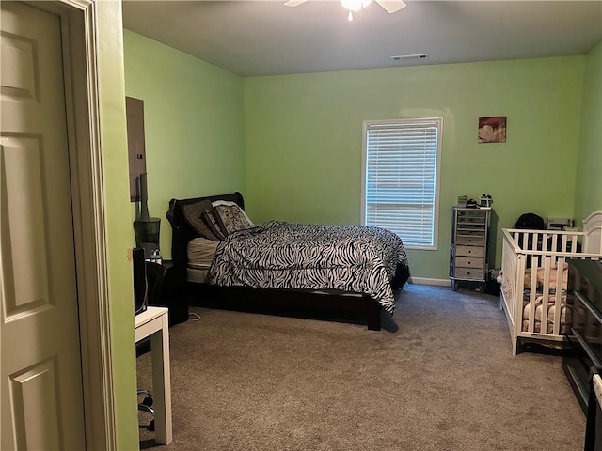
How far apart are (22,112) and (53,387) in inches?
35.0

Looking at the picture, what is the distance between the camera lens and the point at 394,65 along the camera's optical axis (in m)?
5.15

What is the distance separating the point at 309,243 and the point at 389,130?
6.83ft

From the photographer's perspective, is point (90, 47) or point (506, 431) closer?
point (90, 47)

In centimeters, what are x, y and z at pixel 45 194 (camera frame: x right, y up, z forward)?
(-81, 10, 145)

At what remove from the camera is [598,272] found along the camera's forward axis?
2.65 m

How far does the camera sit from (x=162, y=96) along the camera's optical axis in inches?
172

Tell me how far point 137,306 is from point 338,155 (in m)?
3.92

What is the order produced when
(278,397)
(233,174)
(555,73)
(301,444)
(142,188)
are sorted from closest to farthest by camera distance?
(301,444), (278,397), (142,188), (555,73), (233,174)

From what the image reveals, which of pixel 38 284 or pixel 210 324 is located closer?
pixel 38 284

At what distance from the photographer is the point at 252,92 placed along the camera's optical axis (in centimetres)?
587

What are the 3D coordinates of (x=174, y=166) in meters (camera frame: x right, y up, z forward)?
(-1.26, 0.59, 4.58)

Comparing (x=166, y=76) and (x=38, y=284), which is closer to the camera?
(x=38, y=284)

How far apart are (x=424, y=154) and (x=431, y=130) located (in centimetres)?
29

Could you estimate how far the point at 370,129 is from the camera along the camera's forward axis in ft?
18.0

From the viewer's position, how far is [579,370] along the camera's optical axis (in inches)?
105

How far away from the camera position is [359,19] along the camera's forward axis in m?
3.57

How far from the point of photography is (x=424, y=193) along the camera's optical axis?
5434 millimetres

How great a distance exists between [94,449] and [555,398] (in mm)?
2508

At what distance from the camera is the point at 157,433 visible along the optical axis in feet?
7.59

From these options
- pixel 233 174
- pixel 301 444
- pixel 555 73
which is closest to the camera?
pixel 301 444

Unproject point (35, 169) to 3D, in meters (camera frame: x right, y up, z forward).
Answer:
(-0.82, 0.17, 1.41)

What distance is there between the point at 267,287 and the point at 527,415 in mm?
2287
